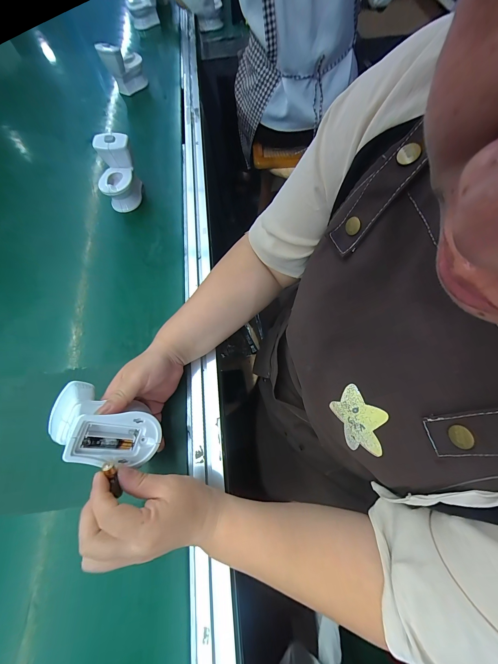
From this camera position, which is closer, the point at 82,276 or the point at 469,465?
the point at 469,465

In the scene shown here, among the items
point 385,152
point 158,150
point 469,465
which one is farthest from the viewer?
point 158,150

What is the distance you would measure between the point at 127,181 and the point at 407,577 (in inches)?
26.35

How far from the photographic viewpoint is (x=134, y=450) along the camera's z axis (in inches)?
11.06

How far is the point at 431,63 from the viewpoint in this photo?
0.173 metres

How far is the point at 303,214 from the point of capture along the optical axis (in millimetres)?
289

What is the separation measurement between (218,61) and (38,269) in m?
0.826

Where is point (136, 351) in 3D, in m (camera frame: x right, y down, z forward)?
(-0.180, 0.031, 0.413)

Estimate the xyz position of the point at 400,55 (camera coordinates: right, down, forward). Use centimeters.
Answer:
(11.5, -21.1, 19.7)

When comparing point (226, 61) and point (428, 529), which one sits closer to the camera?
point (428, 529)

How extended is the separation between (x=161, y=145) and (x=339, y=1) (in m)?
0.547

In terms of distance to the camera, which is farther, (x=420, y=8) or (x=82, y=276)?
(x=420, y=8)

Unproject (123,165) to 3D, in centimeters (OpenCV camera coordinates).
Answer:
(-24.3, -32.3, 49.9)

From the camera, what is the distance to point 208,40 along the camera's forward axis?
81.8 centimetres

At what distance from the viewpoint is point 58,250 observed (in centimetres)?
49.3

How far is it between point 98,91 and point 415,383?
3.155 ft

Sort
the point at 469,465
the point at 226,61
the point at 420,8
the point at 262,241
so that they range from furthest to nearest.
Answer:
the point at 420,8, the point at 226,61, the point at 262,241, the point at 469,465

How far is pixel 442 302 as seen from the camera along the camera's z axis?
19.2 cm

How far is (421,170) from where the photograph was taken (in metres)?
0.184

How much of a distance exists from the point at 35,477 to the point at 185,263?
0.383m

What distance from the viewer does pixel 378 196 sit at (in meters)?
0.207

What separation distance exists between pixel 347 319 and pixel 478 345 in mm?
104

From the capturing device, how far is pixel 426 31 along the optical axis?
0.188 metres
